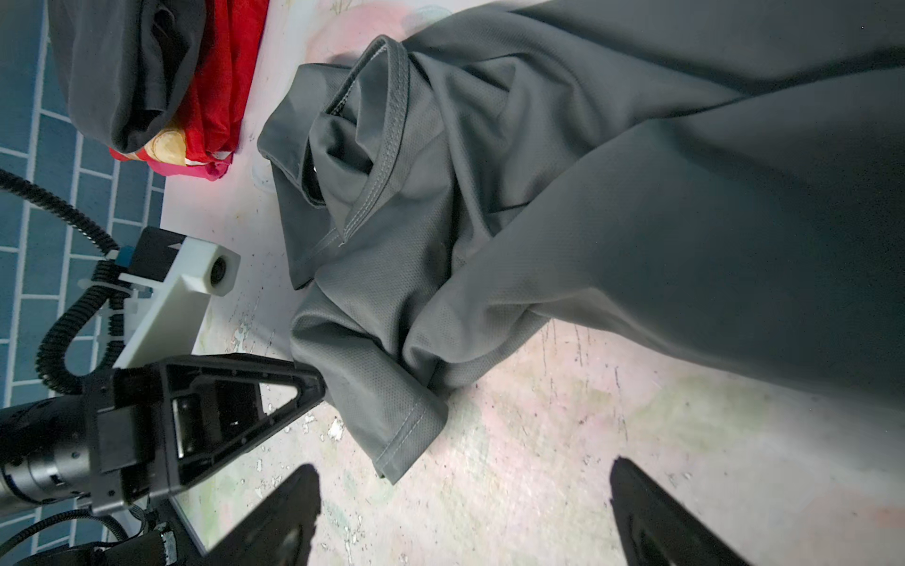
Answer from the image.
The charcoal t-shirt at 123,73: left or right of the hand?
Answer:
left
Left of the end effector or right of it, where's the sleeve hem at 407,430?
Answer:
left
To get the charcoal t-shirt at 123,73 straight ahead of the gripper, up or down in its camera view?
Answer:
up
